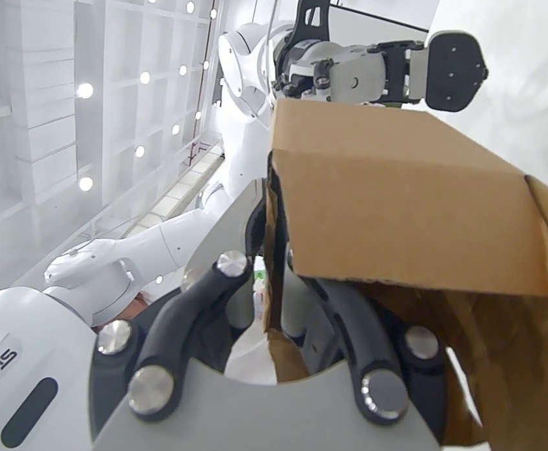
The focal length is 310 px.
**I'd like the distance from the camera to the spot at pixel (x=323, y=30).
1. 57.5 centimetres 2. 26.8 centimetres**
2.

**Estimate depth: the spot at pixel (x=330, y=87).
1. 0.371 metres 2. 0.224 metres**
2.

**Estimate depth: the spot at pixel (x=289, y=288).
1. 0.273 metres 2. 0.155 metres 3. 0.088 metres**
3.

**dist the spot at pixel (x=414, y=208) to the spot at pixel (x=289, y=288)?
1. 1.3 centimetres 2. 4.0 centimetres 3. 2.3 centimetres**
2.

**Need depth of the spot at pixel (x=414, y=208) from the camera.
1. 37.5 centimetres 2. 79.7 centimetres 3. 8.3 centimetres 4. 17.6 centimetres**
3.

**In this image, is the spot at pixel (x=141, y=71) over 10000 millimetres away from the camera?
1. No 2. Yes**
1.

